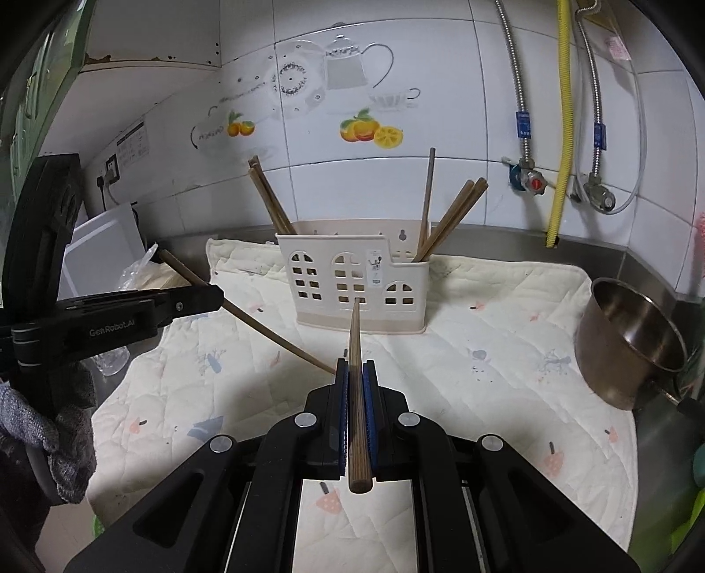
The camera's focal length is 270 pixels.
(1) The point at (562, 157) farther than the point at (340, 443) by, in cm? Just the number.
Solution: 20.8
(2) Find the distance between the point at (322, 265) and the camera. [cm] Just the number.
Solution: 33.5
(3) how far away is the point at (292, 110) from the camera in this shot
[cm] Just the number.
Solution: 36.6
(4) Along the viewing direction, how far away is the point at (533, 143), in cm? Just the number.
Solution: 29.4
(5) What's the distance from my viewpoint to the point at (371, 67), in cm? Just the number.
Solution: 30.0
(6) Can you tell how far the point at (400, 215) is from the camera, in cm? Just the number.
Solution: 42.8
